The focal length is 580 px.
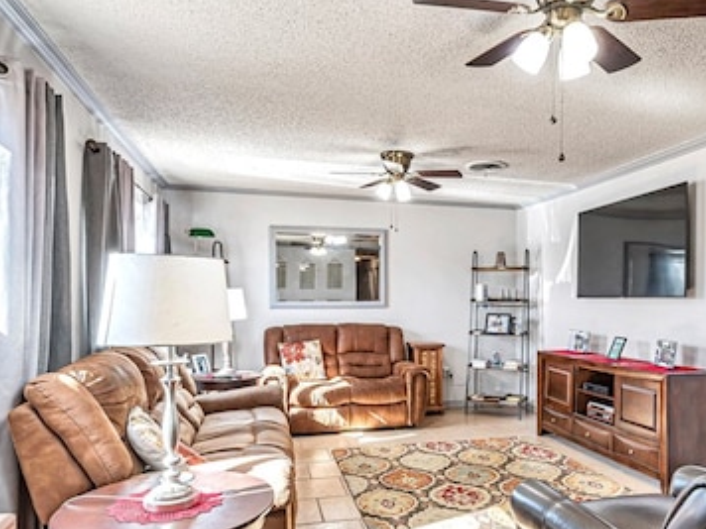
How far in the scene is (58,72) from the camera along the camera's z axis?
311 cm

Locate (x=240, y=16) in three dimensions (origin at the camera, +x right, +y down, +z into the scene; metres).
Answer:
(-0.44, -1.01, 2.50)

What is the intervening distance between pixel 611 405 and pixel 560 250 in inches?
81.2

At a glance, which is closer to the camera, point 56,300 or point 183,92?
point 56,300

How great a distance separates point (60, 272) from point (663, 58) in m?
2.98

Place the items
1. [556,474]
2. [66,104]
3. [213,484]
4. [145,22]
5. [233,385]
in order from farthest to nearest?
1. [233,385]
2. [556,474]
3. [66,104]
4. [145,22]
5. [213,484]

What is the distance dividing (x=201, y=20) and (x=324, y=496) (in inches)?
110

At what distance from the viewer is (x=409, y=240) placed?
661 cm

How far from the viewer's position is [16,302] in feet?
7.74

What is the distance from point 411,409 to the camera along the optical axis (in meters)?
5.55

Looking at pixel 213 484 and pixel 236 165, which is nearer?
pixel 213 484

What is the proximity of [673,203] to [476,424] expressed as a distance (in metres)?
2.83

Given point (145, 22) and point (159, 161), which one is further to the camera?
point (159, 161)

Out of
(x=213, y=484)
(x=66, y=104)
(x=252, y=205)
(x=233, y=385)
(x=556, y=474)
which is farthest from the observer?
(x=252, y=205)

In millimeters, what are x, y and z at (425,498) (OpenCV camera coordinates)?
(470, 1484, 3542)

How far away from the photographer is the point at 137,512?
1.84 meters

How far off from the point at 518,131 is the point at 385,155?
1.06m

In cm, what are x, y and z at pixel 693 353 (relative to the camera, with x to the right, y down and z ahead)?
(248, 65, 387)

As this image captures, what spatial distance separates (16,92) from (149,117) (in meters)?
1.53

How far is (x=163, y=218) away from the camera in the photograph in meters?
5.71

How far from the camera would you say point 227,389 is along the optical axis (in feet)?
15.8

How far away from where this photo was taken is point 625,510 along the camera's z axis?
204 centimetres

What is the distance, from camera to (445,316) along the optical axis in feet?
21.8
